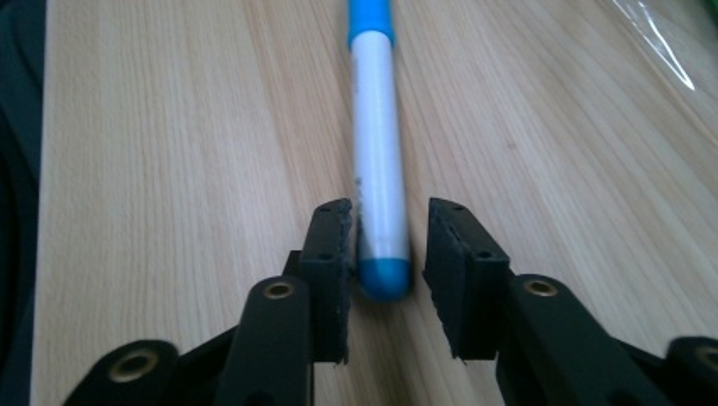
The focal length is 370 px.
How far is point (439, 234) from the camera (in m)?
0.083
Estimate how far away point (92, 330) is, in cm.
10.9
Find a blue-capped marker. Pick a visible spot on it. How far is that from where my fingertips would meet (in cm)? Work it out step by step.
Where the fingertips would meet: pixel (387, 224), depth ≈ 11.2 cm
Blue-capped marker: pixel (381, 235), depth ≈ 8.9 cm
Forward = object depth − fingertip depth = 8.9 − 11.2 = -2.3 cm
Right of the fingertips ≈ -0.3 cm
Down from the fingertips ≈ 0.1 cm
Total distance = √(forward² + right² + down²) = √((-2.3)² + (-0.3)² + 0.1²) = 2.3 cm
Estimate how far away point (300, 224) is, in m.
0.119
